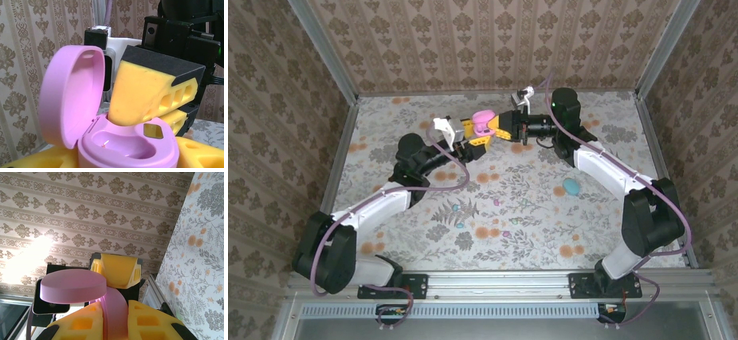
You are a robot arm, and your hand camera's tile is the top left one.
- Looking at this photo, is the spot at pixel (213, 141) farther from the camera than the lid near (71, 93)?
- Yes.
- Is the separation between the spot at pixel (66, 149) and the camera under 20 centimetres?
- Yes.
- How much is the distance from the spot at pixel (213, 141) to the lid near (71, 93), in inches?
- Approximately 23.2 inches.
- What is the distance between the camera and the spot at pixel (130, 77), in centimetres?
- The depth is 9.8 centimetres.
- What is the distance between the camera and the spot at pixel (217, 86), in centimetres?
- The spot at pixel (217, 86) sits about 64.2 centimetres away.
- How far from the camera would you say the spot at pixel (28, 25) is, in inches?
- 21.5 inches from the camera.
